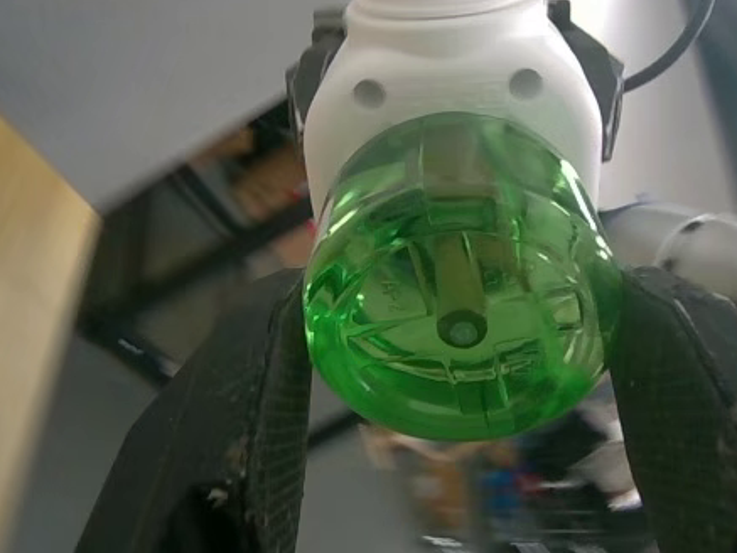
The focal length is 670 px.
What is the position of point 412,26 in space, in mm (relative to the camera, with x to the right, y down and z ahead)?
(7, -39, 101)

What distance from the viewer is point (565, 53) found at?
10.4cm

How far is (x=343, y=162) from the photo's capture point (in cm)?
11.4

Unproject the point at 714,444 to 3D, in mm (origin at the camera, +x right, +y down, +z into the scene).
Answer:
(35, 17, 67)

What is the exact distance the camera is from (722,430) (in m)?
0.07

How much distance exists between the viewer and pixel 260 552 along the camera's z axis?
6.6 centimetres

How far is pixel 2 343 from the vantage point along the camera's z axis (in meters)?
0.40

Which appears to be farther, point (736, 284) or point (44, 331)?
point (44, 331)

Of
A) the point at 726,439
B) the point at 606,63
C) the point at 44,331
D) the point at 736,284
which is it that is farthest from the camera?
the point at 44,331

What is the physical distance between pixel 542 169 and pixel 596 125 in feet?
0.07

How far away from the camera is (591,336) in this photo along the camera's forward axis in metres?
0.09

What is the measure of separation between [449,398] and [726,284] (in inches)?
8.95

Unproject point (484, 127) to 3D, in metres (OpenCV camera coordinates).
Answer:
(0.018, -0.023, 0.102)

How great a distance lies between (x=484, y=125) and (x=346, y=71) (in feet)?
0.08

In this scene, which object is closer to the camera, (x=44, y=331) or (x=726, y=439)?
(x=726, y=439)

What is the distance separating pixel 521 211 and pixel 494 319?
0.01 meters

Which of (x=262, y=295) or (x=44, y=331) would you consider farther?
(x=44, y=331)

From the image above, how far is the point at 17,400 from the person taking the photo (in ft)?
1.26

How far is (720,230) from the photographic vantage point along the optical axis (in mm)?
288

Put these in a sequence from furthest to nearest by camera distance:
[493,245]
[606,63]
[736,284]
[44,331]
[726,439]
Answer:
[44,331] → [736,284] → [606,63] → [493,245] → [726,439]

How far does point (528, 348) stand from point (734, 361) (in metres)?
0.03

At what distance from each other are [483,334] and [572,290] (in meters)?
0.01

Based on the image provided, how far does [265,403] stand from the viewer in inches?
2.74
